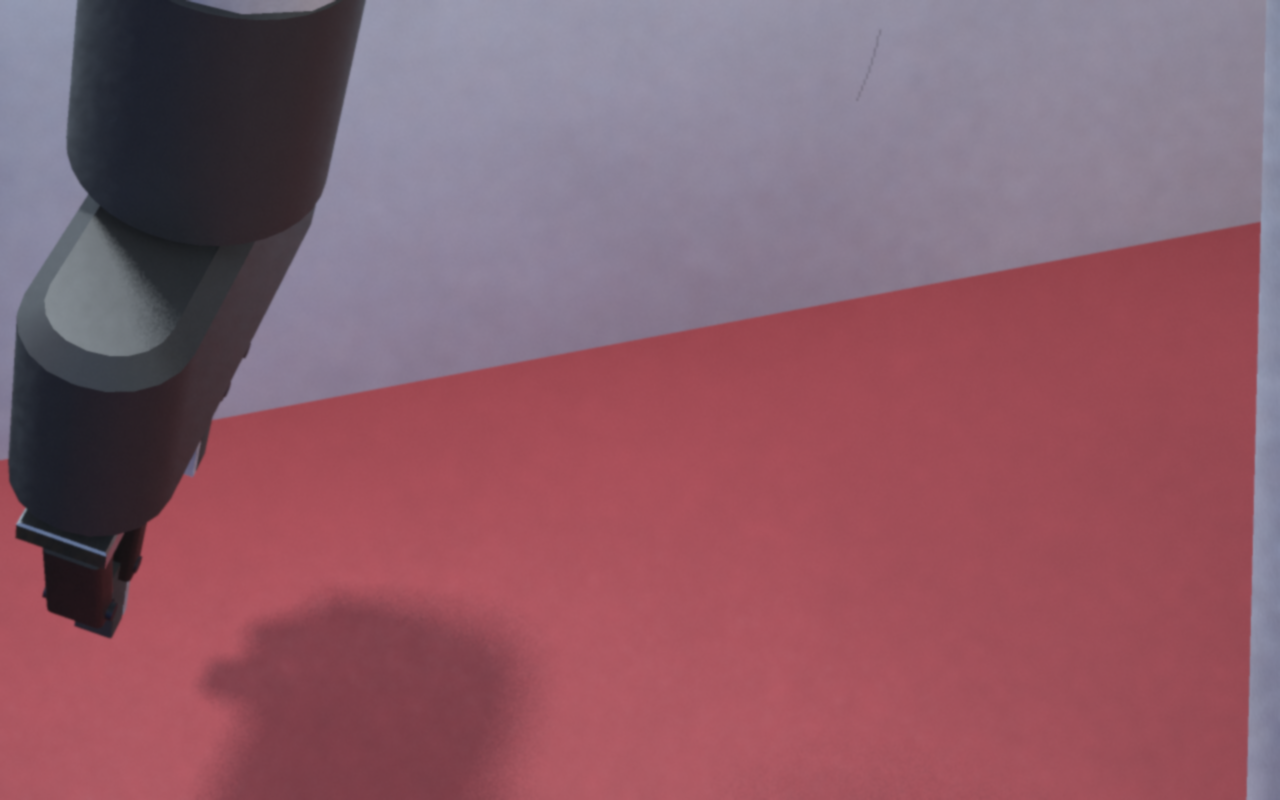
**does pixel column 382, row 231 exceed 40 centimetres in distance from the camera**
yes

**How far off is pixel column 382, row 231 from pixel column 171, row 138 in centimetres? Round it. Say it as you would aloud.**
twenty-six centimetres

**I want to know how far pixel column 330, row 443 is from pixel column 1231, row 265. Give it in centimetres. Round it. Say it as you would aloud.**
thirty-three centimetres

